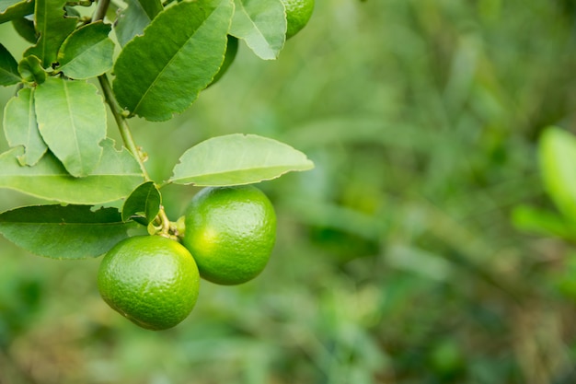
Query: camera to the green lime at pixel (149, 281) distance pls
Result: Roughly 494 mm.
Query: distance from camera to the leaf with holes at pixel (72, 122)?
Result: 474 mm or so.
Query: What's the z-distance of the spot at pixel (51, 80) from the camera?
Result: Depth: 489 mm.
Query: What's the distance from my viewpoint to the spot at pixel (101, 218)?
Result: I'd say 501 mm.
